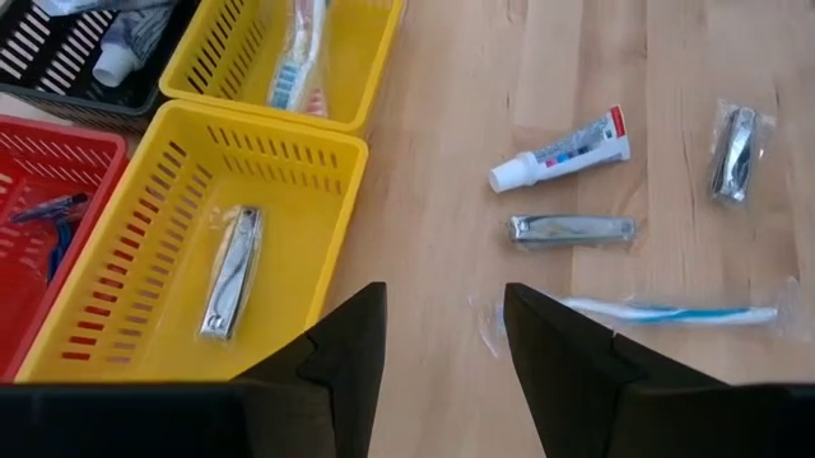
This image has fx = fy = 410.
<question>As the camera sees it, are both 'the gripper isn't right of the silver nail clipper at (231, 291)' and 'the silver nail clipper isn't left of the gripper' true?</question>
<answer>no</answer>
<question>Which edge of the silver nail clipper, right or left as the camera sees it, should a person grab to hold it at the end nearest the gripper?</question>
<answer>right</answer>
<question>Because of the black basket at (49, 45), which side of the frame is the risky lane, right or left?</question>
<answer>left</answer>
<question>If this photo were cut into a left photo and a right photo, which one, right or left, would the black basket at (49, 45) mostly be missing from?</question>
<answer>right</answer>
